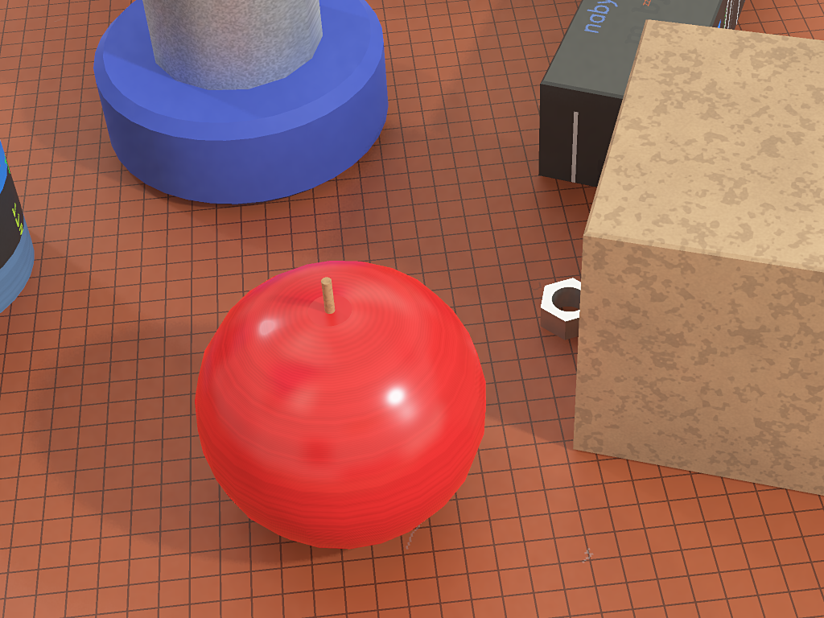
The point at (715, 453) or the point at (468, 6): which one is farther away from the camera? the point at (468, 6)
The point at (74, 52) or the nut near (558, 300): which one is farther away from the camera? the point at (74, 52)
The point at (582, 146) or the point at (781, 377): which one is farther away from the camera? the point at (582, 146)
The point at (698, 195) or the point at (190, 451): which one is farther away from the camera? the point at (190, 451)
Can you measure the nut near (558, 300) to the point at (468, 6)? 16.5 centimeters
